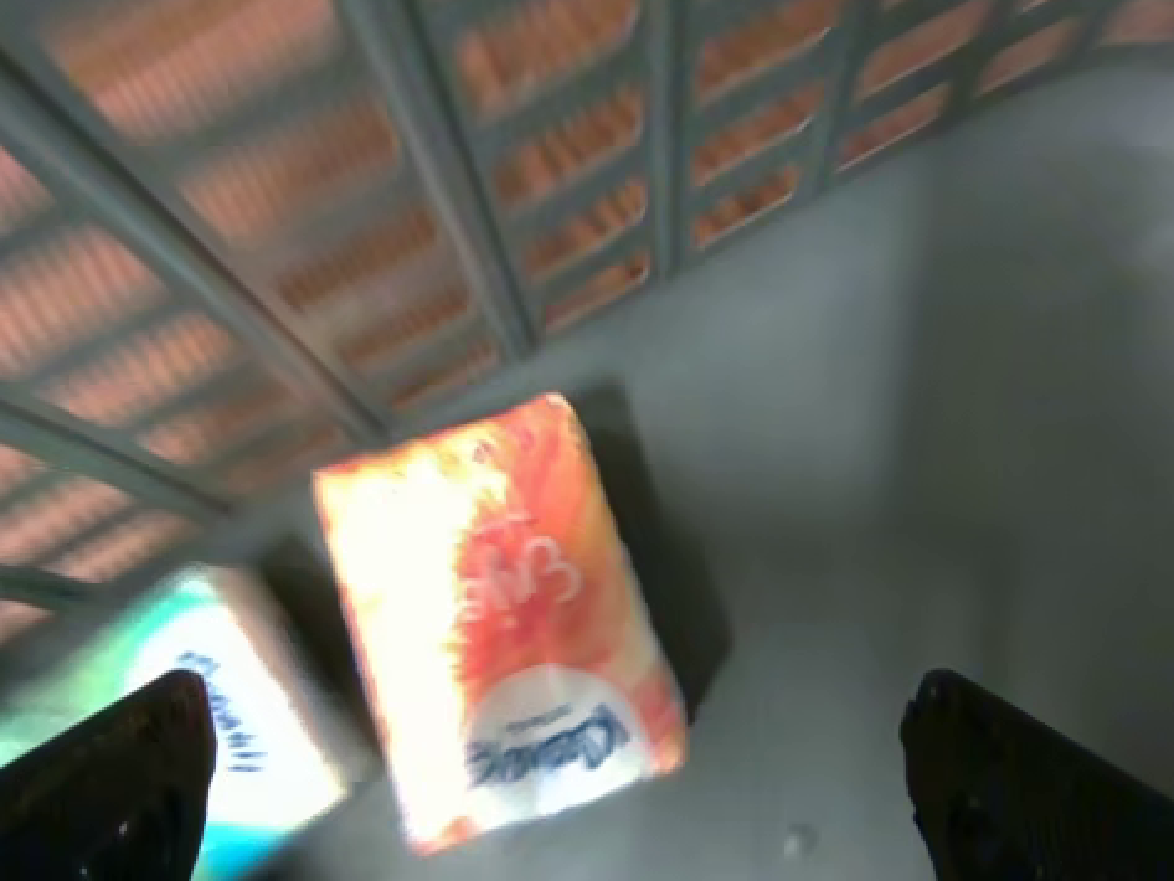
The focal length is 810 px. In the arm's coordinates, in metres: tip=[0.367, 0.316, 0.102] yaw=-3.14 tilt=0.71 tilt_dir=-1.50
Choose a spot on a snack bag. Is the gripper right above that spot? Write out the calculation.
Snack bag: pixel (515, 671)
Going straight down, the gripper lands at: (561, 695)
Offset right in the picture ≈ -0.008 m
Offset up in the picture ≈ 0.004 m
Picture right, in the arm's axes = (cos(yaw), sin(yaw)) = (cos(-3.14), sin(-3.14)) = (-1.000, -0.002)
Picture up, in the arm's axes = (-sin(yaw), cos(yaw)) = (0.002, -1.000)
Move = offset right × picture right + offset up × picture up = -0.008 × (-1.000, -0.002) + 0.004 × (0.002, -1.000) = (0.008, -0.004) m
Target = tip + move = (0.367, 0.316) + (0.008, -0.004) = (0.375, 0.312) m
Distance to move = √(0.008² + (-0.004)²) = 0.009 m
Lined up (within 0.02 m)? 0.009 < 0.02, so yes
